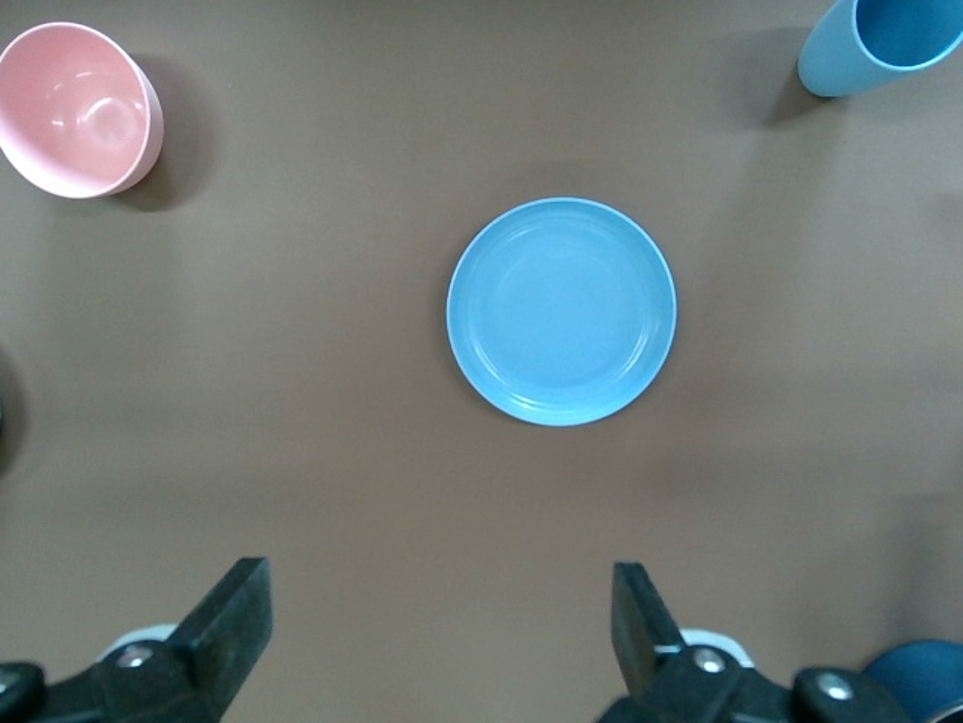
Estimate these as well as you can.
### Figure out the distance from the fingertips to the blue plate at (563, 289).
389 millimeters

